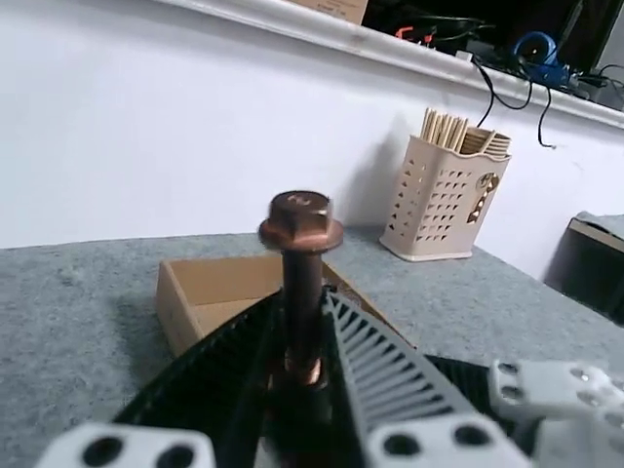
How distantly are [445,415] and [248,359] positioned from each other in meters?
0.05

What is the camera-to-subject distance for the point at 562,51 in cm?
103.1

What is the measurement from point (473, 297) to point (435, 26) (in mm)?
390

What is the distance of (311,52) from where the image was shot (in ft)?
1.76

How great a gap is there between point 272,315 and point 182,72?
410 mm

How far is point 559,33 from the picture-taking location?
100.2 cm

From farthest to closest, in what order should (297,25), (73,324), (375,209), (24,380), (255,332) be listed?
1. (375,209)
2. (297,25)
3. (73,324)
4. (24,380)
5. (255,332)

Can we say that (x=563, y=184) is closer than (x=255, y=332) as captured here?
No

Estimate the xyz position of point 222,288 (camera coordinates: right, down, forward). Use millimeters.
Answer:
(-84, 50, 413)

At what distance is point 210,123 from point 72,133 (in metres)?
0.14

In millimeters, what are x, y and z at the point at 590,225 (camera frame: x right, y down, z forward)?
(790, -26, 1255)

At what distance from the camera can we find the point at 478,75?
2.211ft

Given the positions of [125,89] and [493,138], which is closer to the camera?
[125,89]

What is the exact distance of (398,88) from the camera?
64.3 centimetres

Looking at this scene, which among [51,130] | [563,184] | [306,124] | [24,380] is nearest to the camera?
[24,380]

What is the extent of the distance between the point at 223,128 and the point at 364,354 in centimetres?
46.0

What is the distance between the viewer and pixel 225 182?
54.8 cm

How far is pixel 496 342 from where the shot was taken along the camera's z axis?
479mm

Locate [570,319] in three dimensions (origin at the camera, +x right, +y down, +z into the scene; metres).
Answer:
(0.337, 0.111, 0.577)

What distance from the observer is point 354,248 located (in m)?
0.64

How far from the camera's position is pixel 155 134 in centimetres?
47.1

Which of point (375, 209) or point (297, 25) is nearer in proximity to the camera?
point (297, 25)

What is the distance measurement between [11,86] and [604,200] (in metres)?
1.42
